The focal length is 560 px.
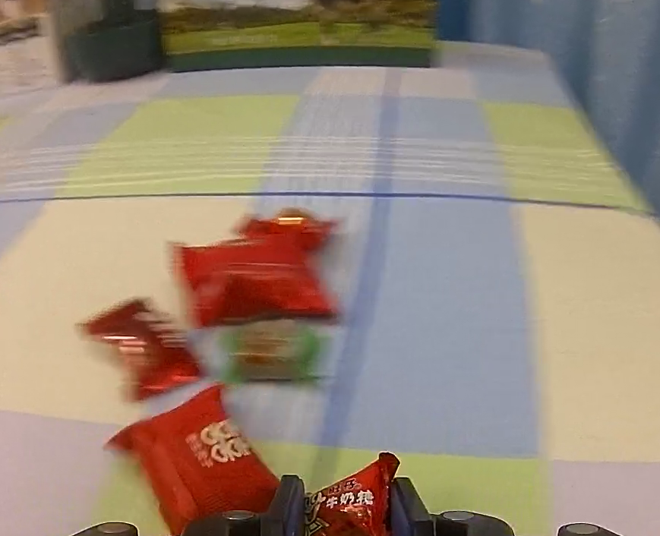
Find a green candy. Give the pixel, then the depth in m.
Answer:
(274, 353), 0.214 m

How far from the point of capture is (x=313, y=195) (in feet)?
1.075

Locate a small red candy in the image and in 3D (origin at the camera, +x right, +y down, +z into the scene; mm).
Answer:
(346, 509), at (4, 59, 131)

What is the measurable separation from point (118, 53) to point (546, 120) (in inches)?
16.74

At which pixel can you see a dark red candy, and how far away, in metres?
(140,347), 0.215 metres

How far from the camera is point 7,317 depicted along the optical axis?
0.256m

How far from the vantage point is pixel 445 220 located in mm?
302

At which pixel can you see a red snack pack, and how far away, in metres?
[202, 460], 0.144 metres

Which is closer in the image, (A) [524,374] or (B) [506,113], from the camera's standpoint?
(A) [524,374]

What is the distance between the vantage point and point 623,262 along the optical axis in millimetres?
269

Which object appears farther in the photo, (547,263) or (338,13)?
(338,13)

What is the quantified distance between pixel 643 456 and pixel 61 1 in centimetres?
66.5

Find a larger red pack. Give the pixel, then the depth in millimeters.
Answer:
(251,281), 230 millimeters

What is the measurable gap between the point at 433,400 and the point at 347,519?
3.24 inches

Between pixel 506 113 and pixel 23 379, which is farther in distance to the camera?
pixel 506 113

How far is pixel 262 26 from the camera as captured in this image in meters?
0.527

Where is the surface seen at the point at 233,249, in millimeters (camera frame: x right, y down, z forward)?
(-41, -8, 239)

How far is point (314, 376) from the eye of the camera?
0.217 m

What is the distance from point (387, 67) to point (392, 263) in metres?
0.323

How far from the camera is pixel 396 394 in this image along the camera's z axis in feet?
0.681

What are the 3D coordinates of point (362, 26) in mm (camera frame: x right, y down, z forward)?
(30, -235, 516)

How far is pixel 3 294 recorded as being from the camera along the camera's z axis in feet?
0.893
